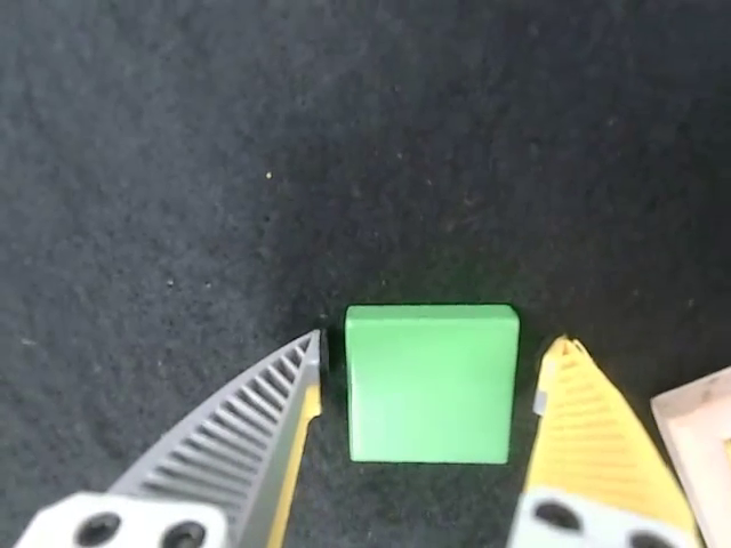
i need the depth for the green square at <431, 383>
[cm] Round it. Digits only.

11

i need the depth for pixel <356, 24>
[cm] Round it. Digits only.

10

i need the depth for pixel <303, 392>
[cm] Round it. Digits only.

10

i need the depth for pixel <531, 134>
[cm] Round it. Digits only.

10

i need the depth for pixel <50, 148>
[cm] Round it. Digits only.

11

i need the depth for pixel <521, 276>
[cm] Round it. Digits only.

11

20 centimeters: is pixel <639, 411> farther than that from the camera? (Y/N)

N

